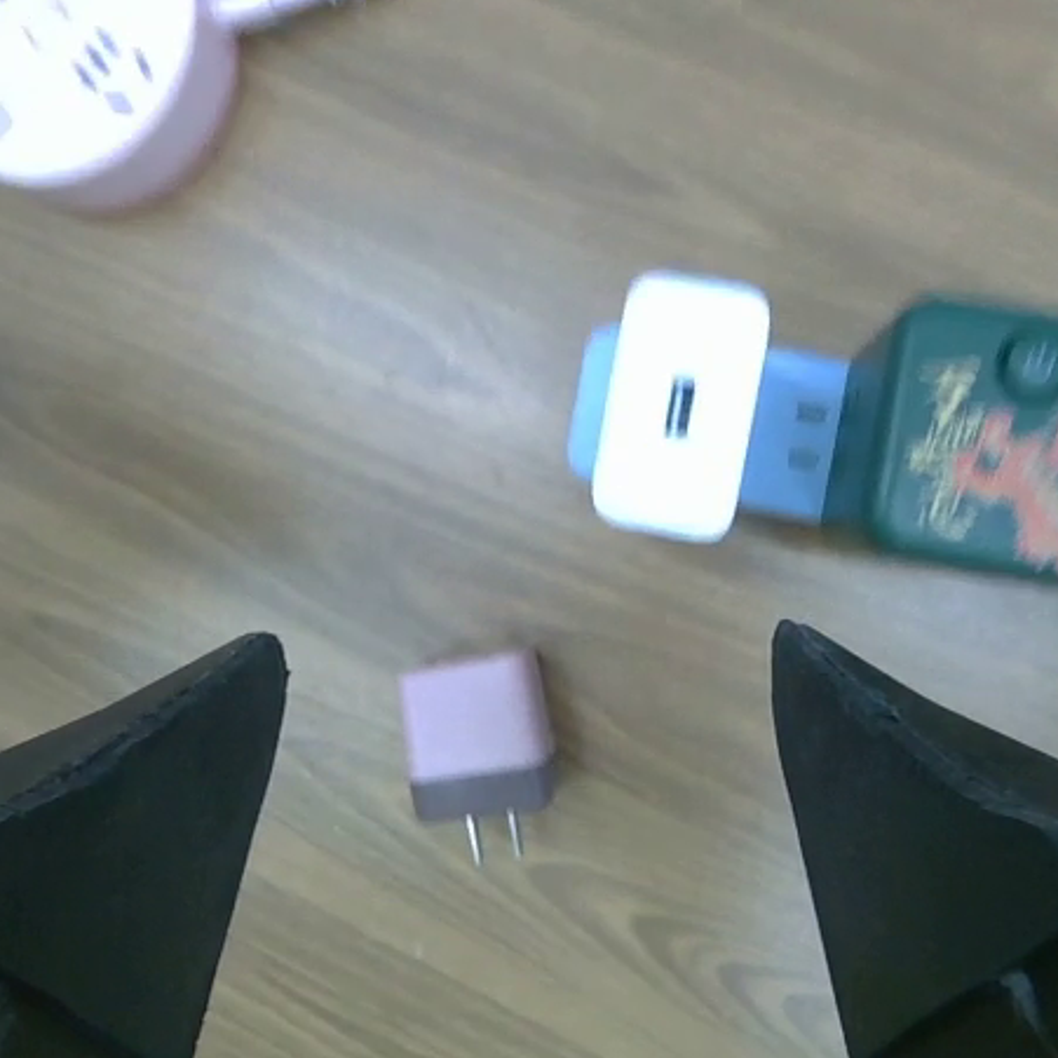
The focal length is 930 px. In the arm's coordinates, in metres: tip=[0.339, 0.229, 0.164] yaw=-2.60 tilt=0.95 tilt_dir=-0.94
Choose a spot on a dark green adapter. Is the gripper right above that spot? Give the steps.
Dark green adapter: pixel (1012, 442)
Spot straight below the gripper: (600, 622)
Error right in the picture ≈ 0.093 m
Error up in the picture ≈ 0.038 m
Picture right, in the arm's axes = (cos(yaw), sin(yaw)) = (cos(-2.60), sin(-2.60)) = (-0.857, -0.516)
Picture up, in the arm's axes = (-sin(yaw), cos(yaw)) = (0.516, -0.857)
Move = error right × picture right + error up × picture up = 0.093 × (-0.857, -0.516) + 0.038 × (0.516, -0.857) = (-0.060, -0.081) m
Target = tip + move = (0.339, 0.229) + (-0.060, -0.081) = (0.279, 0.148) m
Length of the move = √((-0.060)² + (-0.081)²) = 0.101 m
Lined up (within 0.02 m)? 0.101 ≥ 0.02, so no
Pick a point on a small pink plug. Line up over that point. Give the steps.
Small pink plug: pixel (479, 735)
Spot straight below the gripper: (600, 622)
Error right in the picture ≈ -0.032 m
Error up in the picture ≈ -0.031 m
Picture right, in the arm's axes = (cos(yaw), sin(yaw)) = (cos(-2.60), sin(-2.60)) = (-0.857, -0.516)
Picture up, in the arm's axes = (-sin(yaw), cos(yaw)) = (0.516, -0.857)
Move = error right × picture right + error up × picture up = -0.032 × (-0.857, -0.516) + (-0.031) × (0.516, -0.857) = (0.011, 0.043) m
Target = tip + move = (0.339, 0.229) + (0.011, 0.043) = (0.350, 0.272) m
Length of the move = √(0.011² + 0.043²) = 0.044 m
Lined up already (within 0.02 m)? 0.044 ≥ 0.02, so no
